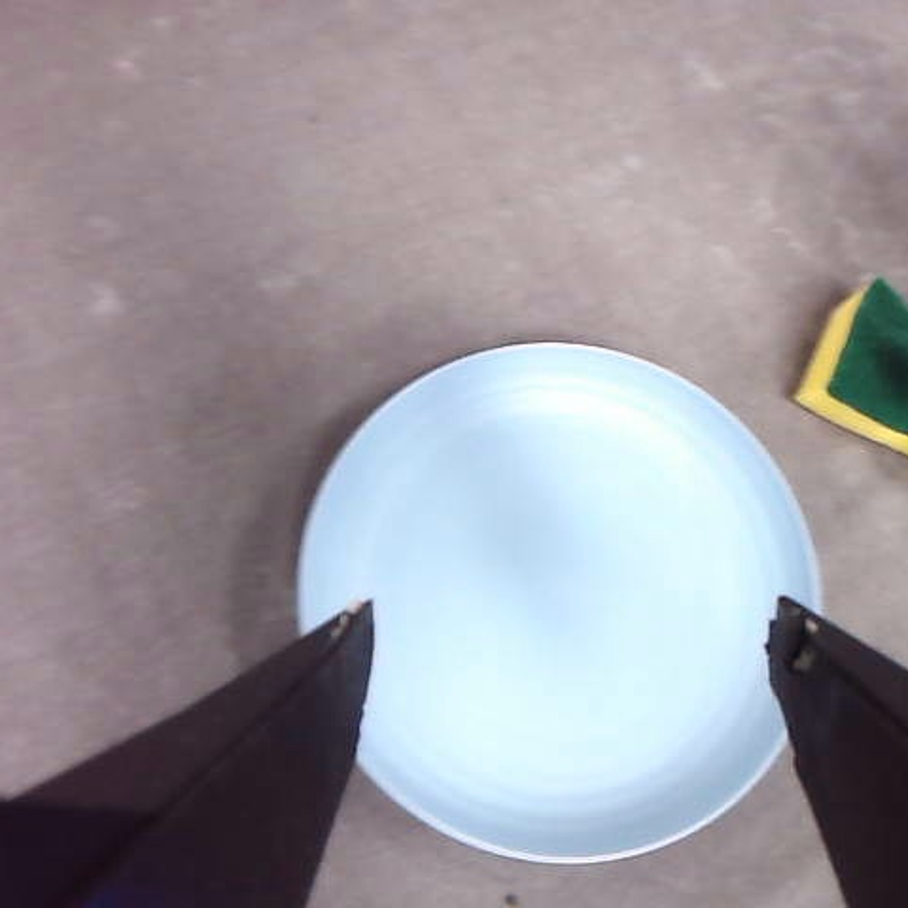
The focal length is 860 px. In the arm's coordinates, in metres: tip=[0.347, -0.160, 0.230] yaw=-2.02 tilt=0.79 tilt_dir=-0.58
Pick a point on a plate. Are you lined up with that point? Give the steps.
Plate: at (558, 596)
Spot straight below the gripper: (500, 755)
Offset right in the picture ≈ 0.023 m
Offset up in the picture ≈ 0.061 m
Picture right, in the arm's axes = (cos(yaw), sin(yaw)) = (cos(-2.02), sin(-2.02)) = (-0.434, -0.901)
Picture up, in the arm's axes = (-sin(yaw), cos(yaw)) = (0.901, -0.434)
Move = offset right · picture right + offset up · picture up = 0.023 · (-0.434, -0.901) + 0.061 · (0.901, -0.434) = (0.045, -0.047) m
Goal = tip + move = (0.347, -0.160) + (0.045, -0.047) = (0.392, -0.207) m
Length of the move = √(0.045² + (-0.047)²) = 0.065 m
Lined up (within 0.02 m)? 0.065 ≥ 0.02, so no
